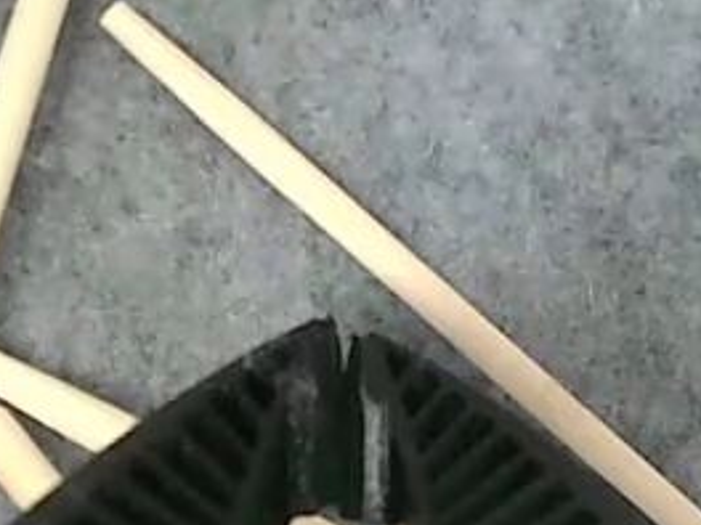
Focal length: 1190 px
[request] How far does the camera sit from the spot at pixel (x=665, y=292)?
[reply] about 6.9 in
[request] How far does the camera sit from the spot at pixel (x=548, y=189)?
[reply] about 6.8 in
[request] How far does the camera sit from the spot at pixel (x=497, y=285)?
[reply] about 6.6 in
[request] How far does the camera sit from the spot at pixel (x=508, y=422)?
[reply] about 4.5 in
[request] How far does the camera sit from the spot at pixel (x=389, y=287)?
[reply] about 6.3 in
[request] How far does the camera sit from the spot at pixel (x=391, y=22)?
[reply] about 6.6 in
